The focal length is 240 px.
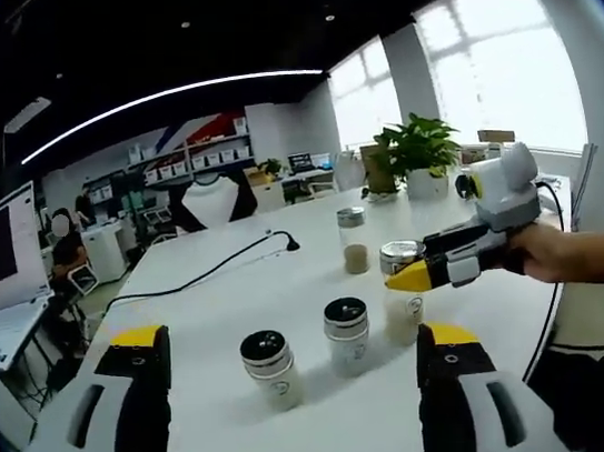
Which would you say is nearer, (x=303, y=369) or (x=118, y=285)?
(x=303, y=369)

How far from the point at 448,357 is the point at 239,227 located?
3.252 ft

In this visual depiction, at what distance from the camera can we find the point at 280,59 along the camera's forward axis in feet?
10.823

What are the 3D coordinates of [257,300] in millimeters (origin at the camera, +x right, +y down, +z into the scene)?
(-83, 139, 417)

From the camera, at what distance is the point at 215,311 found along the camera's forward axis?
15.60 inches

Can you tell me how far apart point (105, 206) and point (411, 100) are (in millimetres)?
5931

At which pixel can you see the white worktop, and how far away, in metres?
(209, 328), 0.347 metres

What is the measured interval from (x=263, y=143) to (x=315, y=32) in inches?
111.23

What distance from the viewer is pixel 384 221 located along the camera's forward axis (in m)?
0.723

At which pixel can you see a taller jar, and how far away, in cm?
[353,240], 43.0 cm

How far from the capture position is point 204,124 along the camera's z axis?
15.001 ft

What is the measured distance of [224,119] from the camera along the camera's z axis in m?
4.683

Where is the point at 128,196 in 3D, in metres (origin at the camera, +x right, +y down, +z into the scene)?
(-2.696, -0.468, 2.896)

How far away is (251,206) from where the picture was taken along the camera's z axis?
1.241 meters

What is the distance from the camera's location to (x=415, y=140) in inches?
32.98

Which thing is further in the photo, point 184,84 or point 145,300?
point 184,84

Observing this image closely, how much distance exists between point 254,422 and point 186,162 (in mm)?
5149

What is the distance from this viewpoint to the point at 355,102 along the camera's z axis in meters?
3.465

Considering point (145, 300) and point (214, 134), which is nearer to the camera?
point (145, 300)
